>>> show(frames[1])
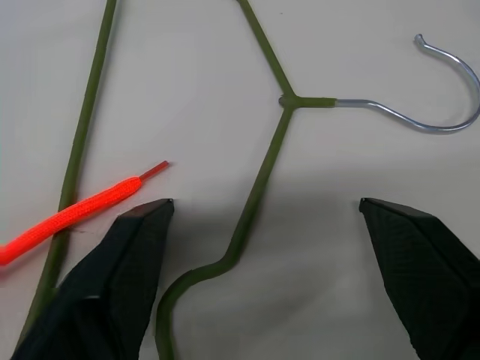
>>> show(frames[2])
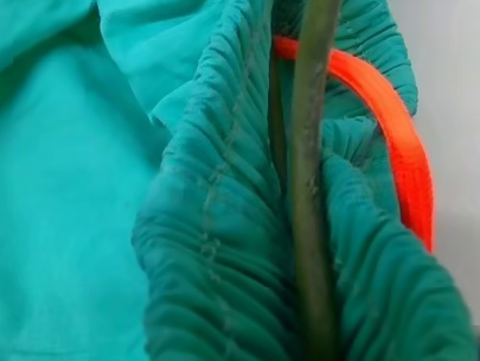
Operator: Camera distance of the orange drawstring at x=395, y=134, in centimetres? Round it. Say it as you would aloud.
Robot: Eight centimetres
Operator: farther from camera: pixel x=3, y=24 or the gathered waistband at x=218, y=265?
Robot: Pixel x=3, y=24
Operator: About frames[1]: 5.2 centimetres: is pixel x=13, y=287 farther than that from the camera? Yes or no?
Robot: Yes
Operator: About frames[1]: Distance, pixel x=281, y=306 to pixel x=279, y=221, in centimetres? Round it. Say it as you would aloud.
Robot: Three centimetres
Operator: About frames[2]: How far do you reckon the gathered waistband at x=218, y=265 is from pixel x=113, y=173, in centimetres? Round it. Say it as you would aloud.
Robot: Eight centimetres
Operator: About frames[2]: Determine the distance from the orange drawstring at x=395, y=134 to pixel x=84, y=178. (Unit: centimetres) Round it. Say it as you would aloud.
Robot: Nine centimetres
